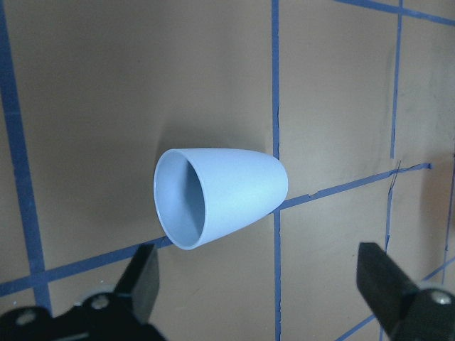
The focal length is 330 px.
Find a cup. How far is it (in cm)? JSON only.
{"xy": [212, 191], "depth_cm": 23.0}
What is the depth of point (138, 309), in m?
0.107
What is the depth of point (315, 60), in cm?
37.7
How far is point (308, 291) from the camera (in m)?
0.414
